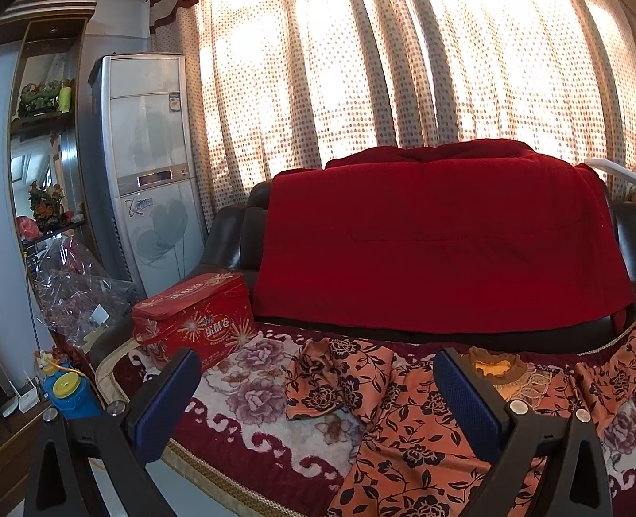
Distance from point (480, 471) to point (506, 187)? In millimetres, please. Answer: ~628 millimetres
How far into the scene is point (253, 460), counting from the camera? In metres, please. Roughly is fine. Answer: ~0.38 metres
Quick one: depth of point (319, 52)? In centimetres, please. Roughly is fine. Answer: ~83 centimetres
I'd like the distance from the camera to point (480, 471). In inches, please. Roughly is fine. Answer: ~10 inches
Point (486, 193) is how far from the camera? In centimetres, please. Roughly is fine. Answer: ~58 centimetres
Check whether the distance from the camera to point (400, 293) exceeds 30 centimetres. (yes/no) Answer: yes
